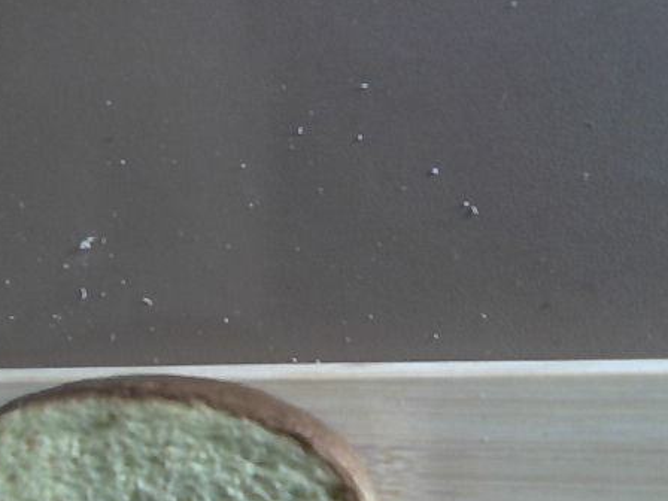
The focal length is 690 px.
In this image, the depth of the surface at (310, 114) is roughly 17.9 centimetres.
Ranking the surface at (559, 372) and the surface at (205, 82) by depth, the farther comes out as the surface at (205, 82).
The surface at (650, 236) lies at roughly 16.7 centimetres from the camera.
